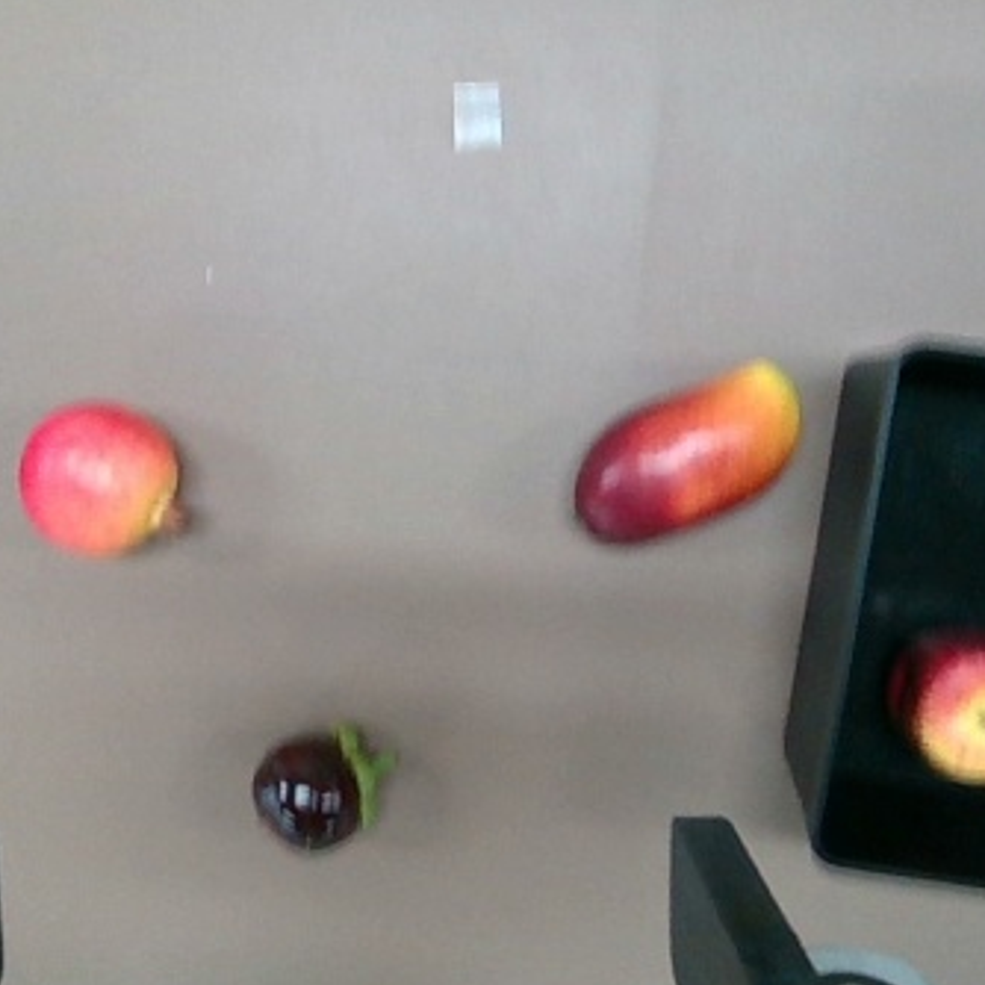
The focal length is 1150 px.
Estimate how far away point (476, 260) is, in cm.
59.1
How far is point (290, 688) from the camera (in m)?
0.622
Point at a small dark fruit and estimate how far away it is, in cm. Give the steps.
Position in the image: (317, 780)
Edge pixels: (280, 838), (359, 735)
Size in pixels = sqrt((359 - 280)^2 + (838 - 735)^2) = 130 px
Actual size: about 6.5 cm
Distance = focal length * actual size / size in pixels = 1150 * 6.5 / 130 = 57.5 cm
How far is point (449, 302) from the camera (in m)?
0.594
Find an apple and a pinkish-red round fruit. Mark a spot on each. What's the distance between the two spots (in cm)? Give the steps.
Apple: at (971, 691), depth: about 53.9 cm
Pinkish-red round fruit: at (98, 476), depth: about 55.3 cm
Difference in the image plane: about 42.9 cm
Depth difference = 55.3 - 53.9 = 1.4 cm
Straight-line distance = sqrt(difference in the image plane^2 + depth difference^2) = sqrt(42.9^2 + 1.4^2) = 42.9 cm
